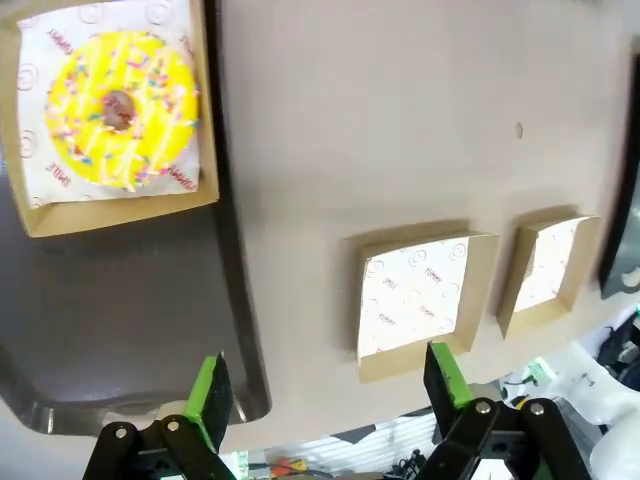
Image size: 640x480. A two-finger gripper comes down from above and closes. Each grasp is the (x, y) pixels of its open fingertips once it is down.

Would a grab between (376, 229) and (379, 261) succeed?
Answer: Yes

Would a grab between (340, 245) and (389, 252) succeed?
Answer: No

